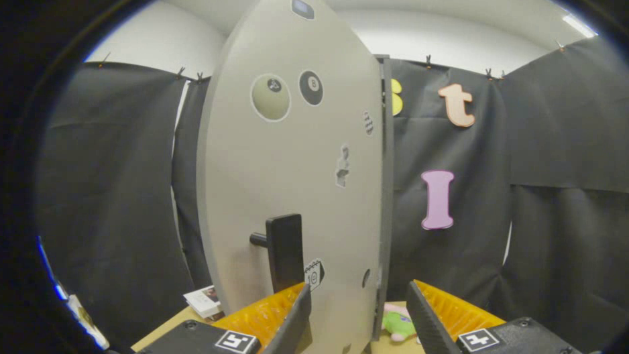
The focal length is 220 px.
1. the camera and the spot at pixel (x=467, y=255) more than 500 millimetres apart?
Yes.
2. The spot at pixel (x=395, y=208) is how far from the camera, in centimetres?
91.7 centimetres.
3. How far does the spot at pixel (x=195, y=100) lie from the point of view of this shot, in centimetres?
103.8 centimetres.
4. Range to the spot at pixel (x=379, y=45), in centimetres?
98.1 centimetres.
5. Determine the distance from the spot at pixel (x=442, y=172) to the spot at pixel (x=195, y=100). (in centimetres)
138.6 centimetres.
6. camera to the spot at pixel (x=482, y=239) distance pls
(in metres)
0.770 metres.
